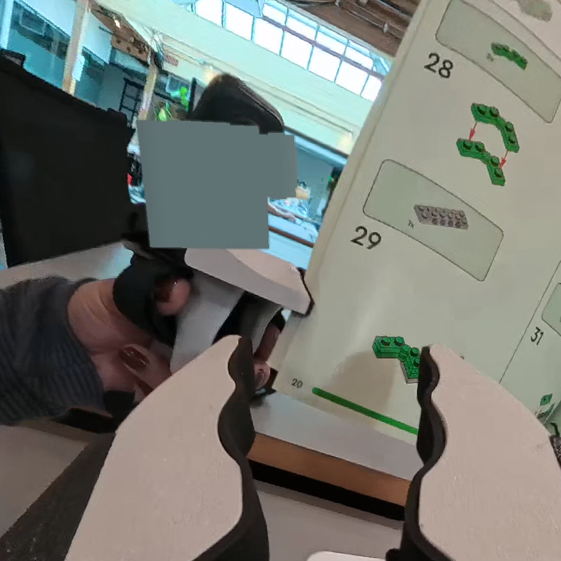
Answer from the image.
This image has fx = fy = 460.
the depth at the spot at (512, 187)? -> Roughly 17.9cm.
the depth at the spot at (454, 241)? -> Roughly 17.0cm.
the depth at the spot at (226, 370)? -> Roughly 10.9cm.
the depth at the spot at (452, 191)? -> Roughly 16.9cm.
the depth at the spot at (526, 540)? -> Roughly 6.0cm.
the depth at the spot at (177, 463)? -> Roughly 8.1cm.
